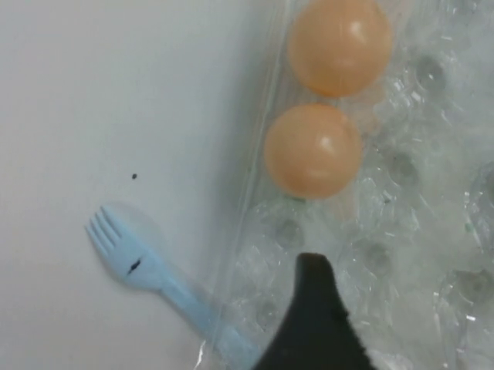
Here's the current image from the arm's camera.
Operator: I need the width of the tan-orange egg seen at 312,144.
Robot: I'd estimate 4.2 cm.
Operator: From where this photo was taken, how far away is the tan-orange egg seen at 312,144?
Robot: Its depth is about 19.4 cm.
